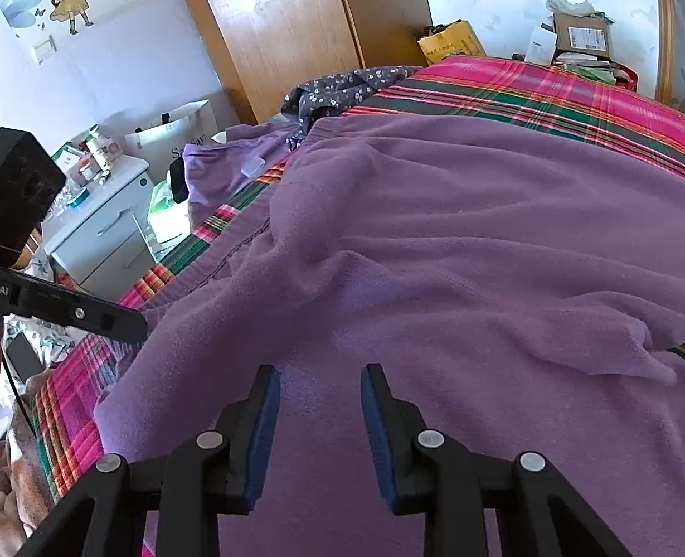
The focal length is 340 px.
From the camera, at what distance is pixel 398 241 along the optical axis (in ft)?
0.62

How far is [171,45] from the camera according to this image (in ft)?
3.57

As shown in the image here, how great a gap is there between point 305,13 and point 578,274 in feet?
3.46

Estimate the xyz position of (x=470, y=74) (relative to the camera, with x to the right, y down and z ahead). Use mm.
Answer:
(183, -285, 394)

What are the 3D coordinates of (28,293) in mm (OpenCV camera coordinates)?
(-153, 7, 115)

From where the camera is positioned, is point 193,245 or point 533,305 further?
point 193,245

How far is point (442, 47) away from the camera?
40.67 inches

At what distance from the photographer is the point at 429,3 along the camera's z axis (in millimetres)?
1055

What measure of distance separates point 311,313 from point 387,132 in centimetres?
18.2

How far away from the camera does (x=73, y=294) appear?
14.0 cm

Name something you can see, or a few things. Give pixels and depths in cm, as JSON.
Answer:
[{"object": "purple fleece sweater", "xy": [491, 238], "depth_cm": 17.1}]

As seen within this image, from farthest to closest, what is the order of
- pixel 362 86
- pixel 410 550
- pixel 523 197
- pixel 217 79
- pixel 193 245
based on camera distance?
1. pixel 217 79
2. pixel 362 86
3. pixel 193 245
4. pixel 523 197
5. pixel 410 550

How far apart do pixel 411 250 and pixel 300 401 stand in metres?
0.10

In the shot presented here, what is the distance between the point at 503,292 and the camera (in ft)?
0.50

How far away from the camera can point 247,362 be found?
158mm

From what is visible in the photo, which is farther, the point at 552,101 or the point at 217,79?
the point at 217,79

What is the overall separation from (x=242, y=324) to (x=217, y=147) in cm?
43.0

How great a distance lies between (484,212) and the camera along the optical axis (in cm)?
19.1
